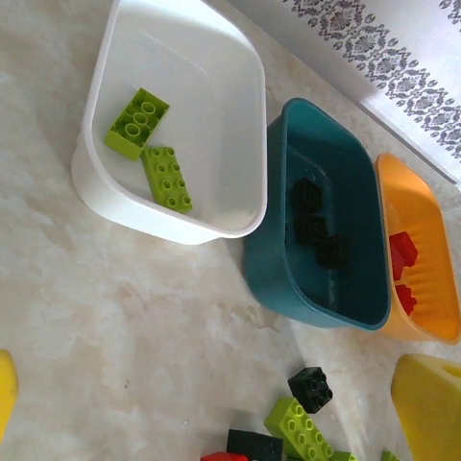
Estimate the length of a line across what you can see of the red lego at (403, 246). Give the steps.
Physical span ≈ 4.6 cm
Endpoints: (395, 234), (414, 262)
Span in pixels = sqrt((414 - 395)^2 + (262 - 234)^2) = 34 px
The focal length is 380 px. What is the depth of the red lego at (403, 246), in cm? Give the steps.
Distance = focal length * physical span / span in pixels = 380 * 4.6 / 34 = 51.4 cm
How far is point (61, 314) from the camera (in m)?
0.262
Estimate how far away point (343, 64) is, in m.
0.622
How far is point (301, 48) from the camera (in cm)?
60.4
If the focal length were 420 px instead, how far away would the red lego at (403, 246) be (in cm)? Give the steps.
Distance = focal length * physical span / span in pixels = 420 * 4.6 / 34 = 56.8 cm
